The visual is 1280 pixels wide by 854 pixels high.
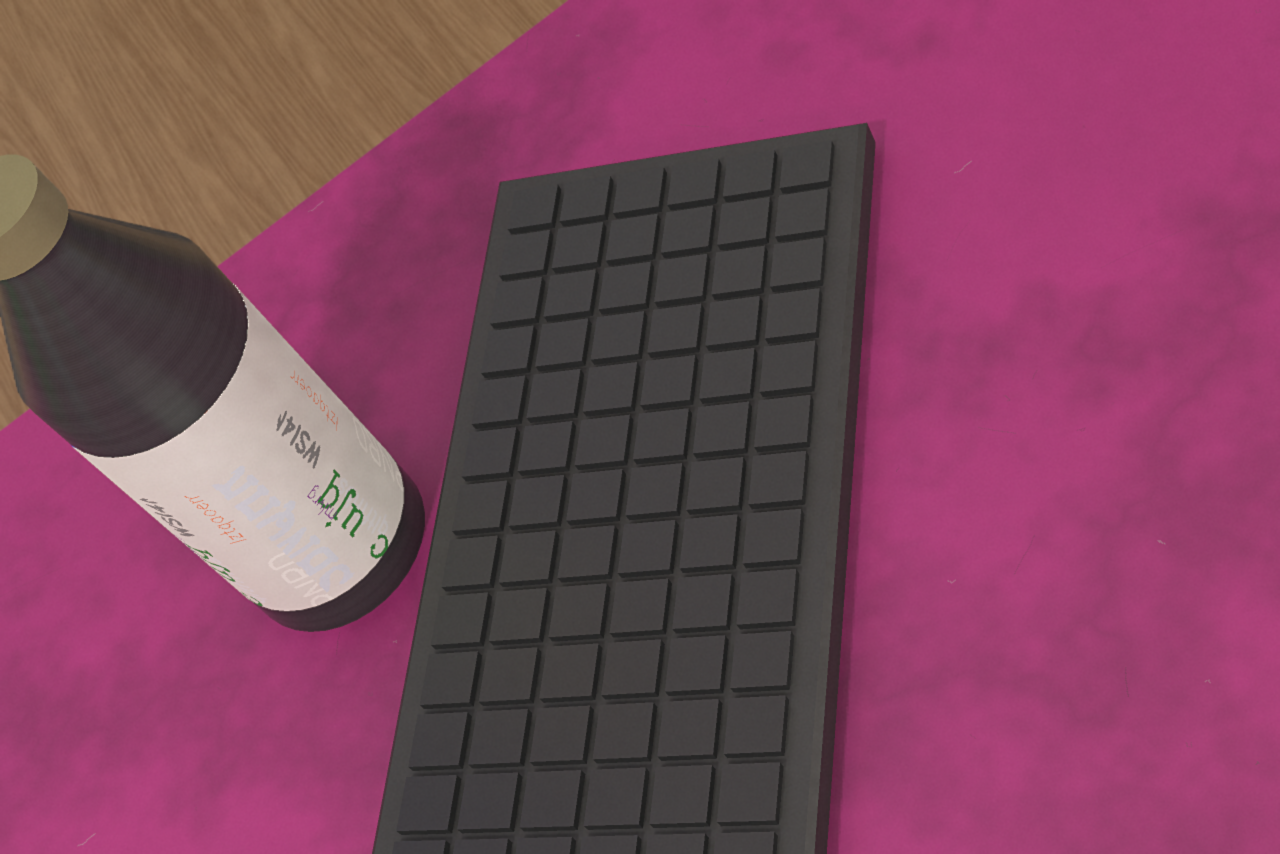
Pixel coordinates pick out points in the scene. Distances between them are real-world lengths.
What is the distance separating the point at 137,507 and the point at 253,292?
0.09m

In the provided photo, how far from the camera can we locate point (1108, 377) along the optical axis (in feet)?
1.86

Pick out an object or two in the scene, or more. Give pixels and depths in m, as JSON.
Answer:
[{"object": "keyboard", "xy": [645, 514], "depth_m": 0.582}]

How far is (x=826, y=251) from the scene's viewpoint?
61.1cm

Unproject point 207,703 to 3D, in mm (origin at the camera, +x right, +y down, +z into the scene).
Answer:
(-136, 87, 627)

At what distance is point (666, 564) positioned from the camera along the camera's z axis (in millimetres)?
569

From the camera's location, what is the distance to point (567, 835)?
21.20 inches

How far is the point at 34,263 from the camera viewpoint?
19.74 inches

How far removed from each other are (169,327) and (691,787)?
0.600 feet

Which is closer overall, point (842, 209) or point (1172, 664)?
point (1172, 664)

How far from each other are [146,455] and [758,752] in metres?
0.18

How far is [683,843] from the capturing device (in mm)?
521

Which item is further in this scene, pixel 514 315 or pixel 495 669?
pixel 514 315

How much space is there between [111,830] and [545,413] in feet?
0.61

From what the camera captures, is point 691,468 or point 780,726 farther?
point 691,468

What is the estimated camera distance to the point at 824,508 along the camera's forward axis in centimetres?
56.3

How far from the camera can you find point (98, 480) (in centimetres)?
69.7

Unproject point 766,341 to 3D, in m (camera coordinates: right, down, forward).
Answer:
(0.038, -0.026, 0.602)
